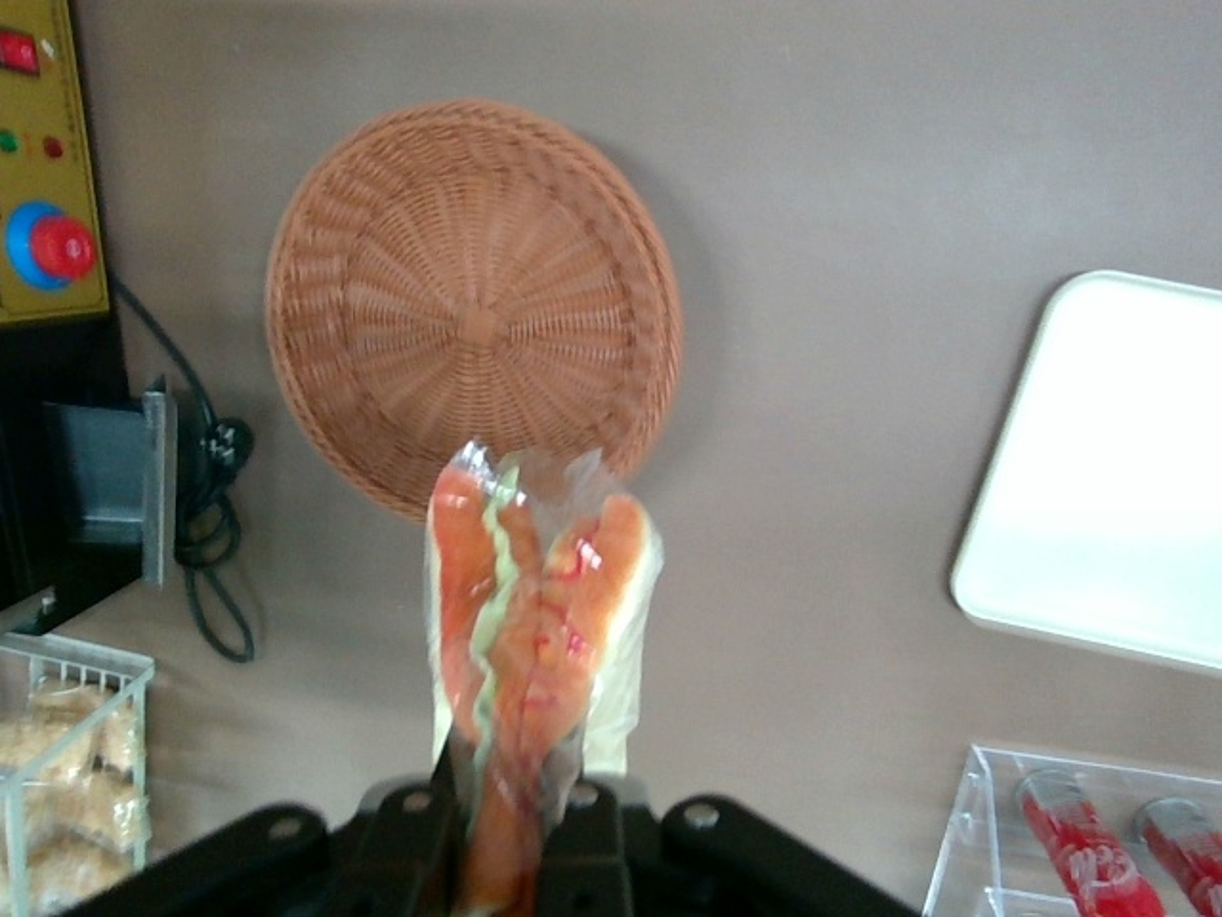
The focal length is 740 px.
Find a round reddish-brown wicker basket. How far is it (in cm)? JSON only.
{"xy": [472, 276], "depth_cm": 52.5}
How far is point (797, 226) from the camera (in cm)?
50.9
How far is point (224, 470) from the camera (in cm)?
58.7
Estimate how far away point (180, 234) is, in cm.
56.0
